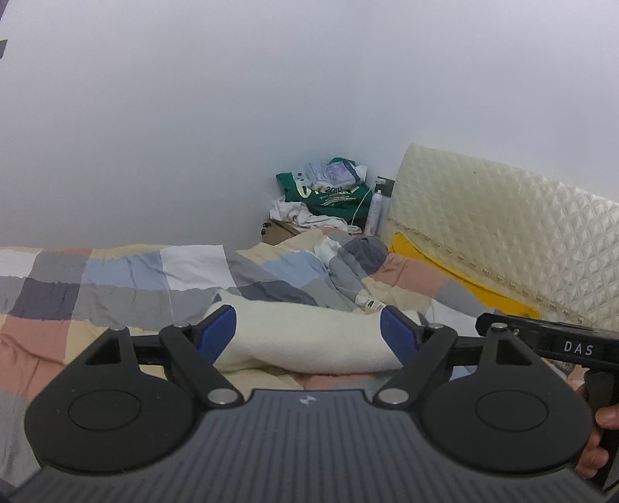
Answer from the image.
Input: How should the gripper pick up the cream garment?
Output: Pinch a fold of the fabric gently between the pads and lift it slowly so it doesn't drag.
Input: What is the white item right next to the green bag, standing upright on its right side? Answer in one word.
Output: Bottle
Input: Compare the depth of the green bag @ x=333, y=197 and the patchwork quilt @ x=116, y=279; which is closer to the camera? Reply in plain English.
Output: It's the patchwork quilt.
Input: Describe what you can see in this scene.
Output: A black gripper with blue pads reaches over a bed covered in a patchwork-patterned cloth, where a cream garment is lying. Behind it are a green bag, some white fabric and a white bottle, with a quilted cream panel to the right. A hand is partly visible at the right edge, and the walls are plain and pale.
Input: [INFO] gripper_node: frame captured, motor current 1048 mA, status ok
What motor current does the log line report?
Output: The log line reports a motor current of 1048 mA.
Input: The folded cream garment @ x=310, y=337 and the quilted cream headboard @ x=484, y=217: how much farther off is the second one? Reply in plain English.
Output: The gap is 0.358 m.
